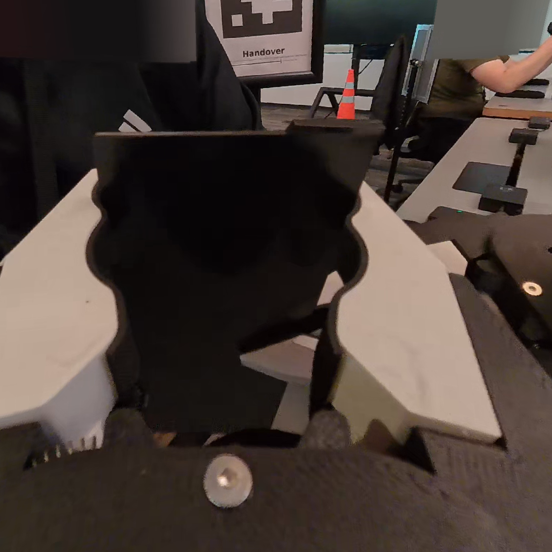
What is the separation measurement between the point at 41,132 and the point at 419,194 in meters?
0.80

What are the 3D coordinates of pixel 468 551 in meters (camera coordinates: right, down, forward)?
(0.021, 0.030, 0.053)

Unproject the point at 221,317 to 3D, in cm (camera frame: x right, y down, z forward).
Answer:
(-2.1, 1.4, 14.6)

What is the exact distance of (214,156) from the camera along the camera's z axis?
10.0cm

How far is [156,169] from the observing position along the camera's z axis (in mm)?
99

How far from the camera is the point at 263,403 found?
0.639 ft

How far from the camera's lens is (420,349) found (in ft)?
0.26

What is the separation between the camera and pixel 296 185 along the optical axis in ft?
0.36

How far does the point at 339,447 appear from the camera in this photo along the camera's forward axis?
0.06 m

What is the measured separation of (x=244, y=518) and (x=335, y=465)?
0.044ft

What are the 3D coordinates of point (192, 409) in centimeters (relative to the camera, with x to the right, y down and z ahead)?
(-3.9, 5.8, 18.6)

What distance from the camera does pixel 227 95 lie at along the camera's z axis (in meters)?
0.35

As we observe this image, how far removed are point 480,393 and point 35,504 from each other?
0.07 meters

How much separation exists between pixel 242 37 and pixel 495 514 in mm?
766

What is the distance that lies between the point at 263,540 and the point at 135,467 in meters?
0.02

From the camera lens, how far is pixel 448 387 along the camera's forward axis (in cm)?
7.3

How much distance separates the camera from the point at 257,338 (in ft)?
0.54

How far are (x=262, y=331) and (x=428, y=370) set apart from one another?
0.09 meters
